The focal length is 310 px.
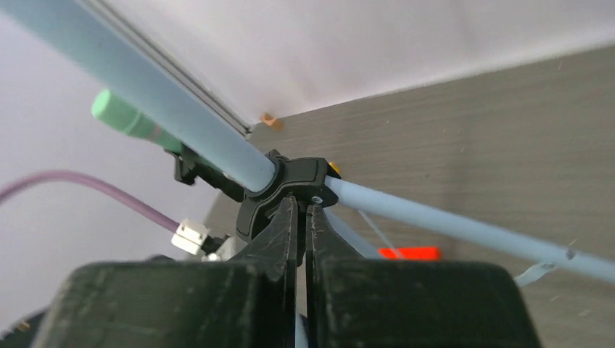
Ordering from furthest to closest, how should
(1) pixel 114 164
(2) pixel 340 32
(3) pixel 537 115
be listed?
(1) pixel 114 164 > (2) pixel 340 32 > (3) pixel 537 115

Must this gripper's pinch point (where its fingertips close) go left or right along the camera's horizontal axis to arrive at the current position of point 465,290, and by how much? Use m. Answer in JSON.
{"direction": "right", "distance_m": 0.019}

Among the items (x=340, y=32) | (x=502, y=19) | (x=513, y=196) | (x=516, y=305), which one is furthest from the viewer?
(x=340, y=32)

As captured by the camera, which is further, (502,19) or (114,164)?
(114,164)

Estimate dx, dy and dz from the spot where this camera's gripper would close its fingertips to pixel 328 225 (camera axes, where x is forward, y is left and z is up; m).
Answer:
(-0.039, -0.010, -0.001)

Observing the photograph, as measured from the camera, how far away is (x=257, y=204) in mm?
166

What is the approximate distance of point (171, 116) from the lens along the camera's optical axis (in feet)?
0.421

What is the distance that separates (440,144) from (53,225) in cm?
71.5

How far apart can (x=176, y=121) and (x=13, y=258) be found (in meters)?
0.662

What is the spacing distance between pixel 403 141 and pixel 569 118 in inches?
8.20

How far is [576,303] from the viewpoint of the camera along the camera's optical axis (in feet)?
0.894

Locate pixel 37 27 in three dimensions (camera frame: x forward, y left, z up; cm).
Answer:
(9.7, 8.5, 4.6)

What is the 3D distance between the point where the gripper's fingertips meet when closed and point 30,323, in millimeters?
158

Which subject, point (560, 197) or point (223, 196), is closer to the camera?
point (560, 197)

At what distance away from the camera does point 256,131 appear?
843 mm

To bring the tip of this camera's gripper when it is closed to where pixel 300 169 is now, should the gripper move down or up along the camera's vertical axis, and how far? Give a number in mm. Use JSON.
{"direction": "up", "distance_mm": 20}

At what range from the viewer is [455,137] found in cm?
44.5

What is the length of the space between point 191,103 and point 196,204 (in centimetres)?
73.4

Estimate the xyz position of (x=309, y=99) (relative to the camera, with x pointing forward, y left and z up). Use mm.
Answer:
(720, 0, 173)

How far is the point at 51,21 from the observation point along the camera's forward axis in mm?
97

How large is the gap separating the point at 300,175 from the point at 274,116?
27.16 inches

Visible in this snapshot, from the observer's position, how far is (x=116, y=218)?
2.230 feet

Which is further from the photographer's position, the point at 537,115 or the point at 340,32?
the point at 340,32

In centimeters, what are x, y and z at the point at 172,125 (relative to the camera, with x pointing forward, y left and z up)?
(13.1, 5.7, 2.1)

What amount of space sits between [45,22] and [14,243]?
26.22 inches

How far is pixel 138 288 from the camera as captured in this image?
32 millimetres

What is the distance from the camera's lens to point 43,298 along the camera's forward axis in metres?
0.586
